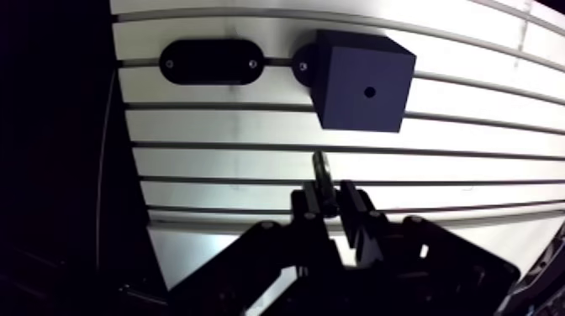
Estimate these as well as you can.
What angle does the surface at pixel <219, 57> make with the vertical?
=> Roughly 70°
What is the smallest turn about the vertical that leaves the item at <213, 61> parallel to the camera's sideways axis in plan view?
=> Roughly 4°
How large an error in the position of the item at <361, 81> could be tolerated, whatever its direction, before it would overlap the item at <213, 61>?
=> Roughly 2 inches
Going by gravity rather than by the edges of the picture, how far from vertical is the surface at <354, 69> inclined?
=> Roughly 89°
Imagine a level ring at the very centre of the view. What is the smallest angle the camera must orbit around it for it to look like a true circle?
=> Roughly 34°
